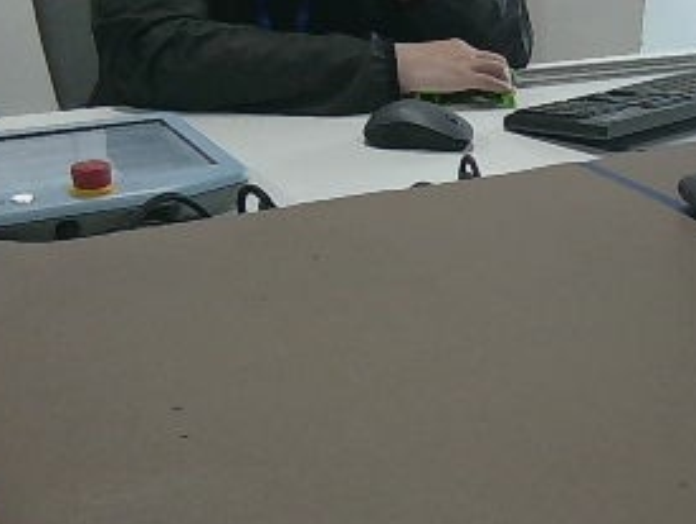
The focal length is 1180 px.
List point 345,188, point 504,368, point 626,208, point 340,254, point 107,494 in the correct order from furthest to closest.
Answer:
point 345,188 > point 626,208 > point 340,254 > point 504,368 > point 107,494

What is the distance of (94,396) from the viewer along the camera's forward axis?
44.2 cm

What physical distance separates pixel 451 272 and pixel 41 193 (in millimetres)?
450

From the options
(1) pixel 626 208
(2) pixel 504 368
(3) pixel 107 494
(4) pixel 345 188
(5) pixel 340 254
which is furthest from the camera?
(4) pixel 345 188

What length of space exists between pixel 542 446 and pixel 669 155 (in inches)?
14.85

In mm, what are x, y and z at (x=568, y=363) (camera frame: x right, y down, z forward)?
(87, 40, 461)

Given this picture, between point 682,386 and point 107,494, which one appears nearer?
point 107,494

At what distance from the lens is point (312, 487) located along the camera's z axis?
0.380m

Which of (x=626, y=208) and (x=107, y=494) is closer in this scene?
(x=107, y=494)

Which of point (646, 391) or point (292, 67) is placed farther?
point (292, 67)

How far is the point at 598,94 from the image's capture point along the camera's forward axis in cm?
124.5

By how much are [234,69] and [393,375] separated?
0.838 meters

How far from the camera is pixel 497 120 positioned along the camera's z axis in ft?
4.037

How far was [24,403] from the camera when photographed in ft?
1.441

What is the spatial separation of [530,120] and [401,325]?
2.358 ft

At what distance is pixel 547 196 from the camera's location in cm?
66.3

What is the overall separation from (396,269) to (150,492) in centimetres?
21.0

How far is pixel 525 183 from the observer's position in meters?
0.681

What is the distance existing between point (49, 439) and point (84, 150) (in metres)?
0.636

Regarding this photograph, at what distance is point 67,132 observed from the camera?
107.2 centimetres

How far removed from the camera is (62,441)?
1.354 ft

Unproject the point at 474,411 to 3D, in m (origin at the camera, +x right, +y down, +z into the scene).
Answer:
(0.046, 0.054, 0.425)

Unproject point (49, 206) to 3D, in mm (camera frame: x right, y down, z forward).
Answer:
(-212, -40, 880)
